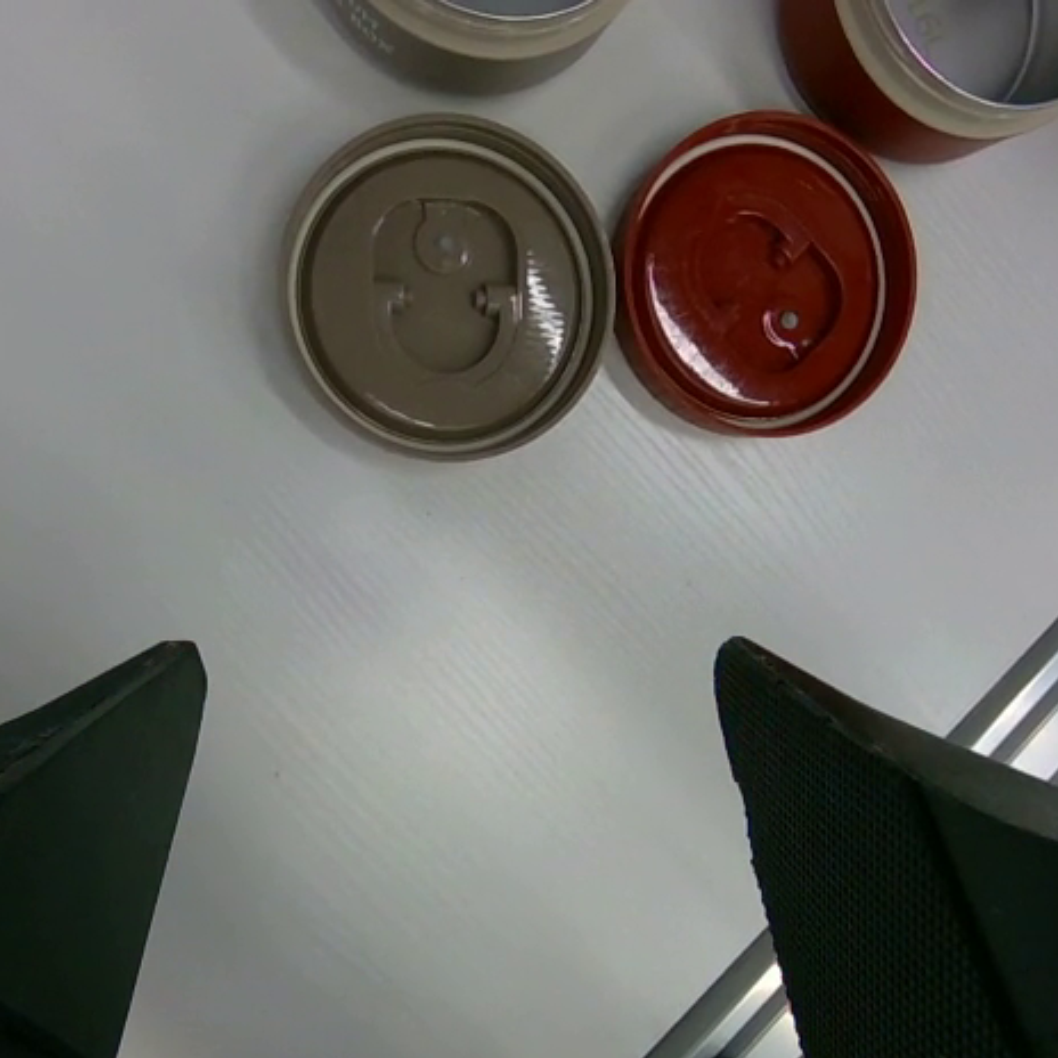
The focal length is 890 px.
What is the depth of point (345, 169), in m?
0.300
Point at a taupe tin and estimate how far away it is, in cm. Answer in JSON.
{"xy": [470, 46], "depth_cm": 27.5}
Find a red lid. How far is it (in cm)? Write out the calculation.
Location: (769, 274)
Edges: (768, 112), (768, 434)
Size in pixels = 434 - 112 = 322 px
True size ≈ 11.7 cm
Distance = focal length × true size / size in pixels = 890 × 11.7 / 322 = 32.3 cm
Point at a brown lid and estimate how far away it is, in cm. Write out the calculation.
Location: (450, 302)
Edges: (450, 117), (450, 454)
Size in pixels = 454 - 117 = 337 px
True size ≈ 11.5 cm
Distance = focal length × true size / size in pixels = 890 × 11.5 / 337 = 30.4 cm
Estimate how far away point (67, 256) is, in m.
0.293
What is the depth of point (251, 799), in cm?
31.7
